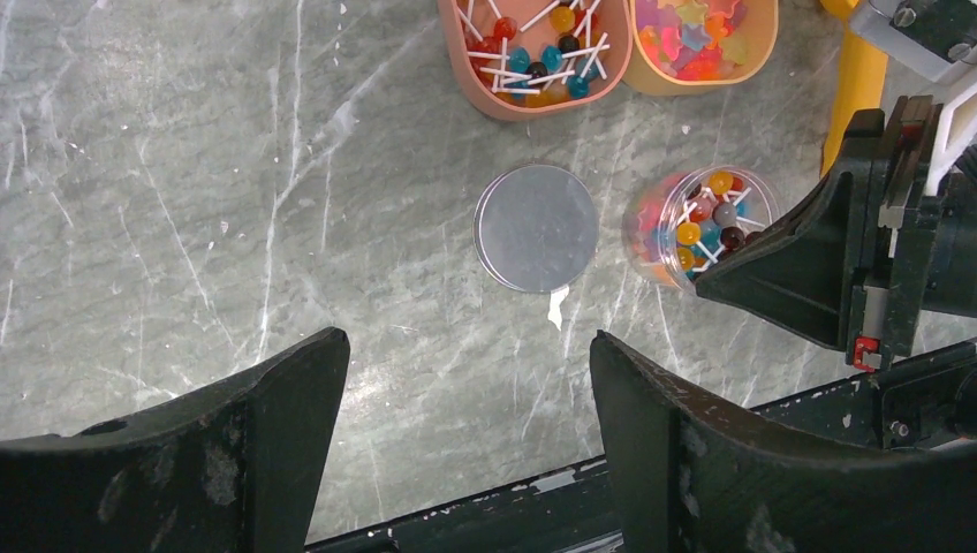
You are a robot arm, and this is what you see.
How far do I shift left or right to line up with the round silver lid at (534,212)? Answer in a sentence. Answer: The side-to-side move that centers the gripper on the round silver lid at (534,212) is 3 cm right.
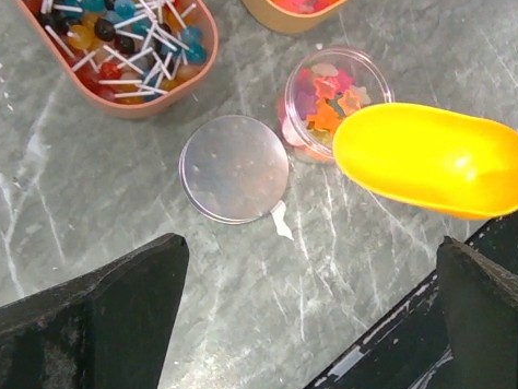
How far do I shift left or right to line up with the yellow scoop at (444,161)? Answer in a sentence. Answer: The side-to-side move that centers the gripper on the yellow scoop at (444,161) is 7 cm right.
